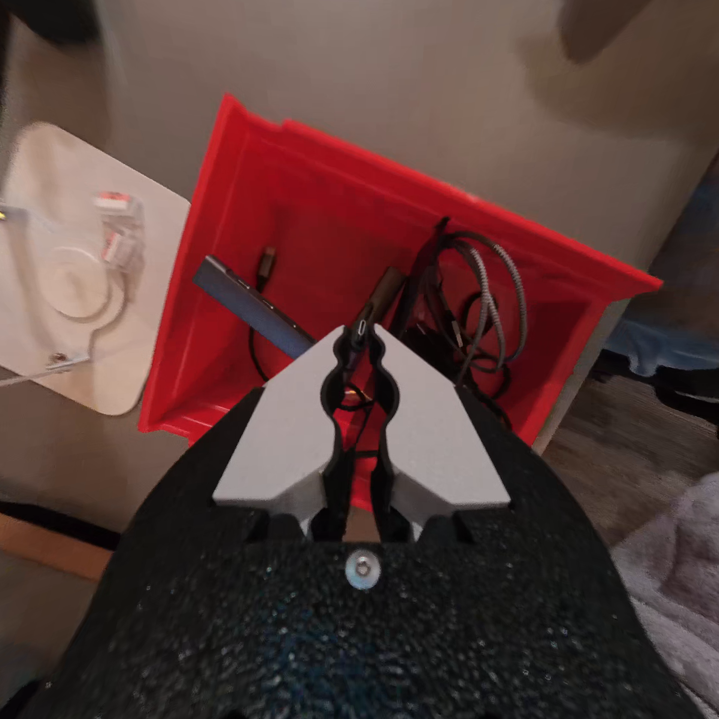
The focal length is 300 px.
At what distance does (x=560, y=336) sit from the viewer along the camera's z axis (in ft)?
0.84

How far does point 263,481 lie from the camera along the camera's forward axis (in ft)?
0.22

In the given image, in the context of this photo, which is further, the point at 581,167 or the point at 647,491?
the point at 647,491

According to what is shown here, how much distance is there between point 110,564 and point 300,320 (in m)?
0.25

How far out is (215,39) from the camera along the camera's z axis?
0.25 meters

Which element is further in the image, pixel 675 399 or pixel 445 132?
pixel 675 399

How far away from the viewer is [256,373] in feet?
0.97

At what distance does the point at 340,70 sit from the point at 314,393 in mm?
297

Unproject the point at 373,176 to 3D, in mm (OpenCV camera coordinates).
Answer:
(8, -113, 186)

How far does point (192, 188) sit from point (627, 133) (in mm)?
382

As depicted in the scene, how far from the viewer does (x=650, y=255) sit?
0.917 feet

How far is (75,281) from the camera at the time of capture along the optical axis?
273 millimetres

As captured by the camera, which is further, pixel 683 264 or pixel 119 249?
pixel 683 264

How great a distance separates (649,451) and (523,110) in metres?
1.33

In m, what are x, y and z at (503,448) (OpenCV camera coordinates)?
(0.036, 0.022, 0.075)

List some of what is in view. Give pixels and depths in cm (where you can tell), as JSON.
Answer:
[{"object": "usb-c cable", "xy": [360, 335]}, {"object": "open red plastic bin", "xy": [408, 182], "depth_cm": 17.9}]

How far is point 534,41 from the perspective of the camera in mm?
247

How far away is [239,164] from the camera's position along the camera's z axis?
19.5cm
